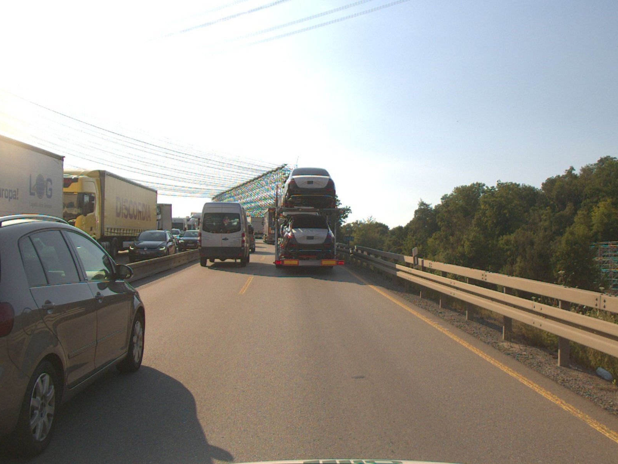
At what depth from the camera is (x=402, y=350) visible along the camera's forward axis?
8.28 meters

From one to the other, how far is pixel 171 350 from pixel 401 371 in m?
2.99

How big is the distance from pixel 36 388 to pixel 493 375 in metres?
4.72

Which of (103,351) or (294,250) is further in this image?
(294,250)

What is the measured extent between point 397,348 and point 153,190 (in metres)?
34.3

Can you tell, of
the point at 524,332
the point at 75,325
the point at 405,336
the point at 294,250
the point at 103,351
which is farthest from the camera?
the point at 294,250

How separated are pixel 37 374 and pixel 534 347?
23.0ft

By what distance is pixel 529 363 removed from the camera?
24.4 feet

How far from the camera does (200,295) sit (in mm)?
15144

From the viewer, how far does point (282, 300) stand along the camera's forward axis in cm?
1414

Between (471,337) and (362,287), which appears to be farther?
(362,287)

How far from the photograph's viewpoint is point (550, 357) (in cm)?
819

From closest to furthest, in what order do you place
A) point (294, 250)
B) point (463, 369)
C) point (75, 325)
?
point (75, 325)
point (463, 369)
point (294, 250)

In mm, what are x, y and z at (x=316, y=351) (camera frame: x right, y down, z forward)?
(105, 1484, 8156)

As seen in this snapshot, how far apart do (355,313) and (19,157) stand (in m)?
12.8

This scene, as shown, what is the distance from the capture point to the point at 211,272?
22981 millimetres

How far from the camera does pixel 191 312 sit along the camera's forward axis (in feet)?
39.0

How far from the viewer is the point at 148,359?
7.49m

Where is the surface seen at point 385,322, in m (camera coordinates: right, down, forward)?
(1.33, 1.51, 10.90)

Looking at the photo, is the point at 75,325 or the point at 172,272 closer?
the point at 75,325

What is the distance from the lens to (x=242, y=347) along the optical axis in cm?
830

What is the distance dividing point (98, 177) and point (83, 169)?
105 cm

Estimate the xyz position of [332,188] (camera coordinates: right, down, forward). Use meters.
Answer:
(0.83, -1.47, 22.07)
